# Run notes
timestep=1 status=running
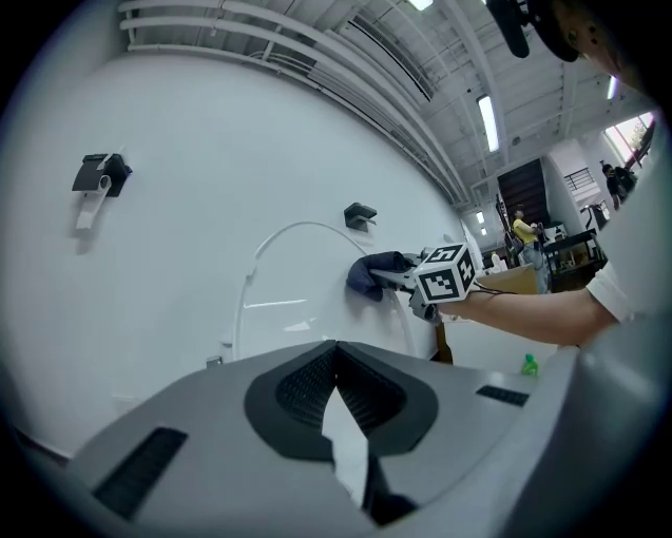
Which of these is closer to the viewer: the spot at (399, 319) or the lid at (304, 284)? lid at (304, 284)
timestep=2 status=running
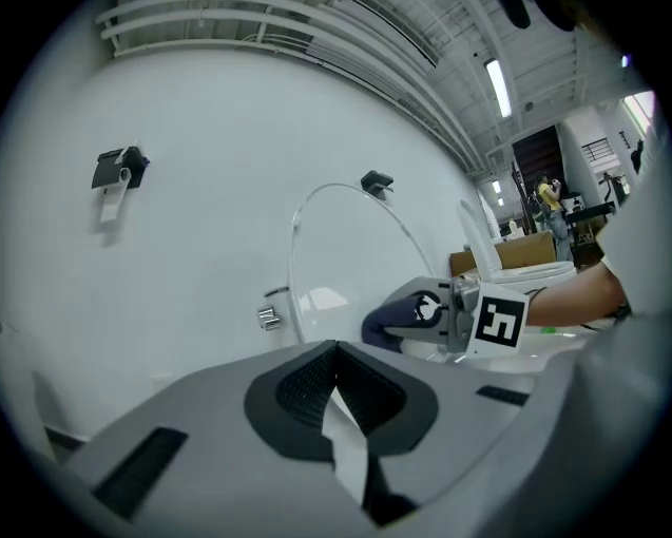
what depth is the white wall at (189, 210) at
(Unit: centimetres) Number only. 37.3
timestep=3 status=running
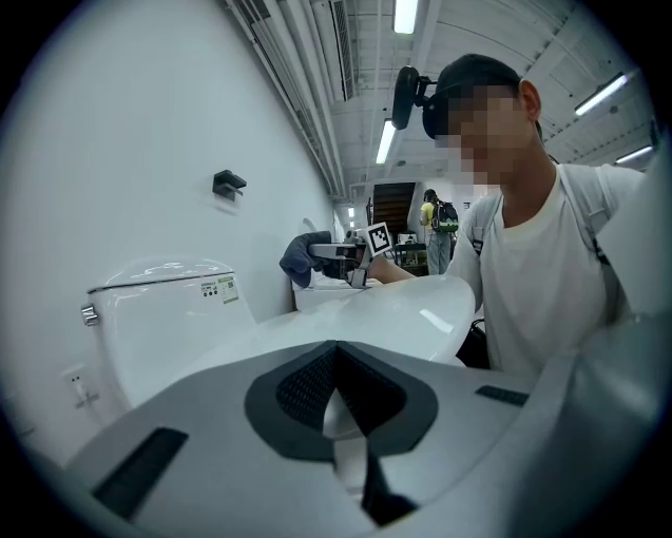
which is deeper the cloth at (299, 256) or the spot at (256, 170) spot at (256, 170)
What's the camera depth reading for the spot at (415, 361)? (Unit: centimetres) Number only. 7.5
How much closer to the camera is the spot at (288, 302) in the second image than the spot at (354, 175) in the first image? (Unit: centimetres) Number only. 75.4
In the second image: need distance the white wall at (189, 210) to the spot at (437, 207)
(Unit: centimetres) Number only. 168.6
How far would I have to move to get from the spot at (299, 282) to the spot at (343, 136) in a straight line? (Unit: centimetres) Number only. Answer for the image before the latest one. 98.6
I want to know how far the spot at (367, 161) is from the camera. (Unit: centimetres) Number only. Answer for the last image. 300.7
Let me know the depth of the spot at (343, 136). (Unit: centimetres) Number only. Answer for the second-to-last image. 78.2
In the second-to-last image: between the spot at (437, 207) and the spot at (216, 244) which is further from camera spot at (437, 207)
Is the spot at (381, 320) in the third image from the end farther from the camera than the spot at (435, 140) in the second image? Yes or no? no
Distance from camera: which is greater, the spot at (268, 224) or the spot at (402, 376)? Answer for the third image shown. spot at (268, 224)
